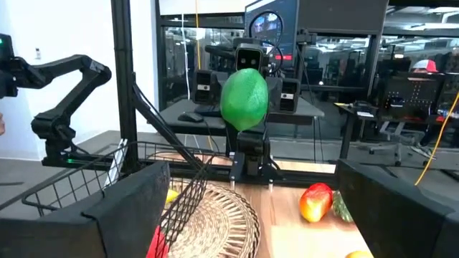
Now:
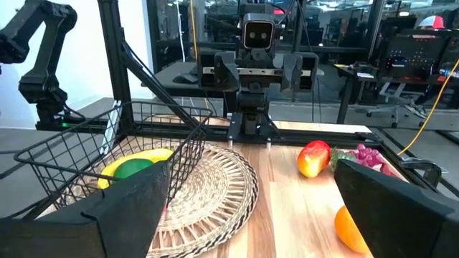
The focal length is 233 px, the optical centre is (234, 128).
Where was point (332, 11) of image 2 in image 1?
[330, 52]
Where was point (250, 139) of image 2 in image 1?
[252, 180]
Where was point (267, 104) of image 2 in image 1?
[267, 142]
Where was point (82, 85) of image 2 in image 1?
[89, 118]
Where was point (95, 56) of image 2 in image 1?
[103, 91]
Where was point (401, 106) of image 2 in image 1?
[403, 144]
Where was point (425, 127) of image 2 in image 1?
[430, 166]
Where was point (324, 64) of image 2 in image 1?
[324, 101]
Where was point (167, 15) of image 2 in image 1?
[175, 53]
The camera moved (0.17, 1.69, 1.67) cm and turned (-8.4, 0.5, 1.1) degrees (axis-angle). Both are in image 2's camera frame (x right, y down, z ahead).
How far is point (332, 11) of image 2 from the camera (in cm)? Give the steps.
Same point in image 1: (330, 52)
Lens distortion: small
Without the rotation = (330, 52) rotated by (8.4, -0.5, -1.1) degrees = (332, 10)
Disparity in y = 10 − 11 = -1 px, too small to triangulate
Depth ≈ 329.1 cm
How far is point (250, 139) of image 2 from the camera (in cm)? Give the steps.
Same point in image 1: (252, 180)
Lens distortion: small
Without the rotation = (252, 180) rotated by (8.4, -0.5, -1.1) degrees = (250, 145)
Disparity in y = 145 − 139 = 6 px, too small to triangulate
Depth ≈ 65.0 cm
